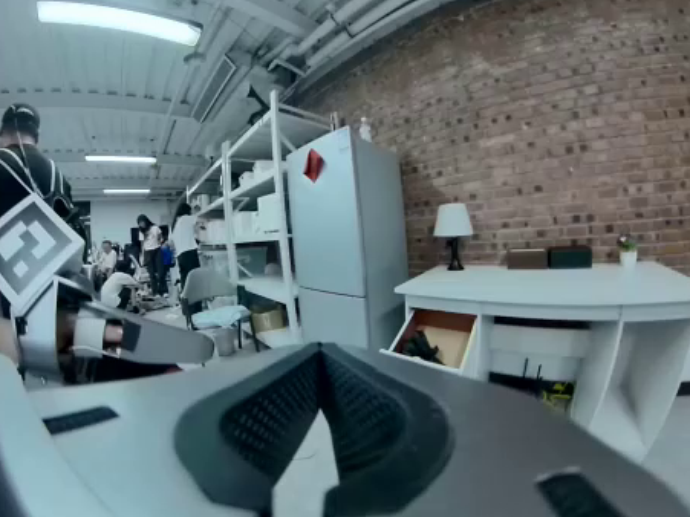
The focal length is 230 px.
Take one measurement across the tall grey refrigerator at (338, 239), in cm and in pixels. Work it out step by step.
Physical size ≈ 69.0 cm
Edge pixels: (292, 243), (403, 234)
Apparent size = √((403 - 292)² + (243 - 234)²) = 111 px
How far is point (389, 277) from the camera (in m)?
1.29
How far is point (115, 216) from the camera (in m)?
4.21
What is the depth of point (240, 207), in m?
2.27
